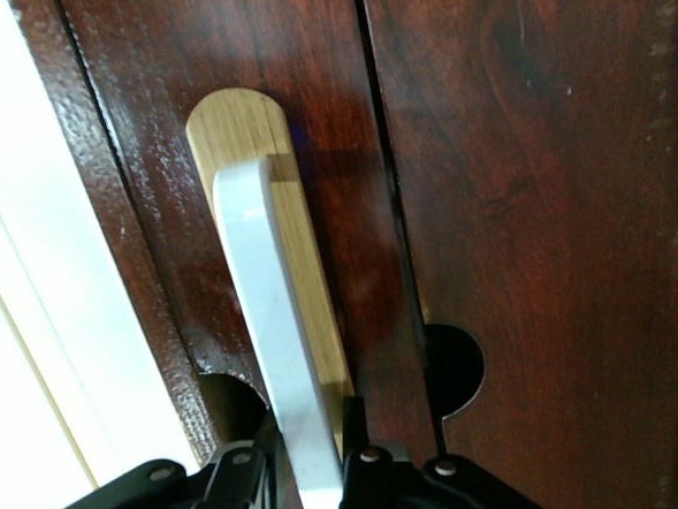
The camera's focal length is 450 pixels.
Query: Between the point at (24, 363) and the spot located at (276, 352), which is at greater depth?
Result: I'd go with the point at (24, 363).
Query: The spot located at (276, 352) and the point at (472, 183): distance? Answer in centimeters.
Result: I'd say 8.3 cm.
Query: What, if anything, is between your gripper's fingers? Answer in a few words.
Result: A long white bar-like piece
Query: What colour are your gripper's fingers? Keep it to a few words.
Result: Black
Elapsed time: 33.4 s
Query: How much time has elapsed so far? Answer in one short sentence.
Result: 33.4 seconds have elapsed.
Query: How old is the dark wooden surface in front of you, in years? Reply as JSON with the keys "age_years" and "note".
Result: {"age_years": null, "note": "The photo can't show how old the wooden surface is."}
